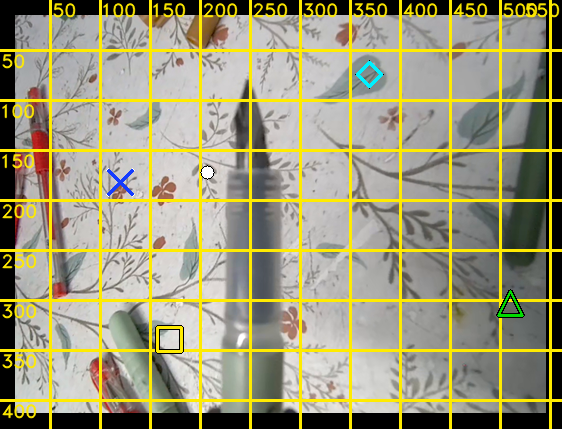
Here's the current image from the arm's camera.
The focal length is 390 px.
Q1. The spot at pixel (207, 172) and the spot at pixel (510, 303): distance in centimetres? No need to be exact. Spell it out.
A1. Sixteen centimetres.

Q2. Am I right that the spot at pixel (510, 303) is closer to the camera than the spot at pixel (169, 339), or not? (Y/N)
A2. Y.

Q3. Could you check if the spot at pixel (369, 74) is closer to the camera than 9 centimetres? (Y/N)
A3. N.

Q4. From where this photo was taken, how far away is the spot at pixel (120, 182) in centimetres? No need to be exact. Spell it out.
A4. Twenty-five centimetres.

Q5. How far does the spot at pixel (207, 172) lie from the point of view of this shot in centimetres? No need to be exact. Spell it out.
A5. Twenty-two centimetres.

